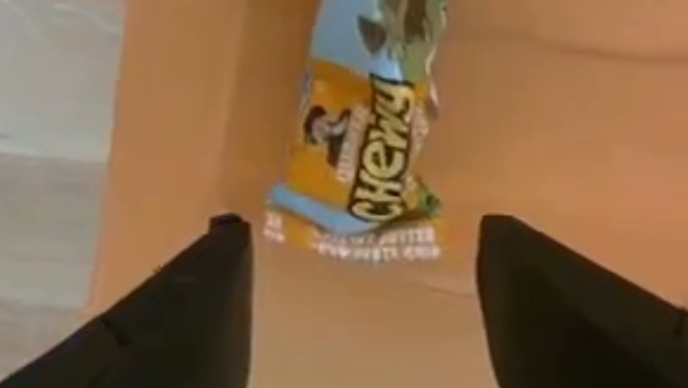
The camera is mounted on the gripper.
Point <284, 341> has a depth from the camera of 21 cm.
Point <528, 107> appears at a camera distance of 18 cm.
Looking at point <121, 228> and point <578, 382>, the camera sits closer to point <578, 382>.
